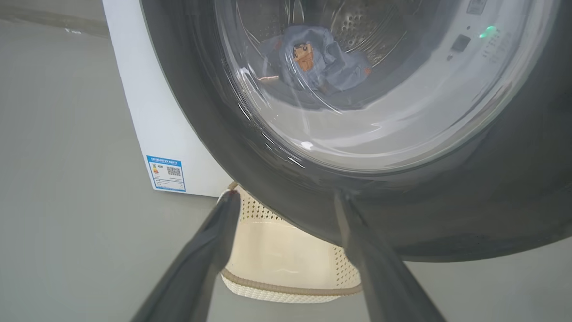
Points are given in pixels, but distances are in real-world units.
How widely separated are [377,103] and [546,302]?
0.65m

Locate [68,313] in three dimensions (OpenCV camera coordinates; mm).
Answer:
(-333, 235, 360)

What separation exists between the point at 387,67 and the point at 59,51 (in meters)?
1.00

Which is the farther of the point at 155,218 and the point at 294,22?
the point at 155,218

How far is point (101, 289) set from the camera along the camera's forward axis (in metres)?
0.39

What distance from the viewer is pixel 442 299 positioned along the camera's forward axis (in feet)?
1.58

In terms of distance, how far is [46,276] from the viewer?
384mm

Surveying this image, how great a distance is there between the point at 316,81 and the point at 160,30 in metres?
0.23

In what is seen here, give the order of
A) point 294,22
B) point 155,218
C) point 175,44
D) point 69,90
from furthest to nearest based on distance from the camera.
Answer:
point 69,90
point 155,218
point 294,22
point 175,44

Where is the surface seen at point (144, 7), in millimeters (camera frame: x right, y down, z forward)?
(-149, -162, 242)

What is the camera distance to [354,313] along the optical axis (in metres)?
0.44

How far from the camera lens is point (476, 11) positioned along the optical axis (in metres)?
0.29

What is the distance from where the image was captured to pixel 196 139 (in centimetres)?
41.4

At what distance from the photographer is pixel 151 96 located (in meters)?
0.35

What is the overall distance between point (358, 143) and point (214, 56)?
27.5 cm

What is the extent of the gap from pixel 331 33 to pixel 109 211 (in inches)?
21.26

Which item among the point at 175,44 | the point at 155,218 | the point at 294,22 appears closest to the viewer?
the point at 175,44

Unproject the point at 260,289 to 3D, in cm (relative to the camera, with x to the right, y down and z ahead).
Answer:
(-3.3, 17.2, 32.2)

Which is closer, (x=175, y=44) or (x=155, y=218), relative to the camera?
(x=175, y=44)

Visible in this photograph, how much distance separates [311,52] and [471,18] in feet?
0.74

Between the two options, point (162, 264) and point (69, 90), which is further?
point (69, 90)

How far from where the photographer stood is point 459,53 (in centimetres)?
32.6

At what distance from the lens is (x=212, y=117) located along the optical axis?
0.34 m
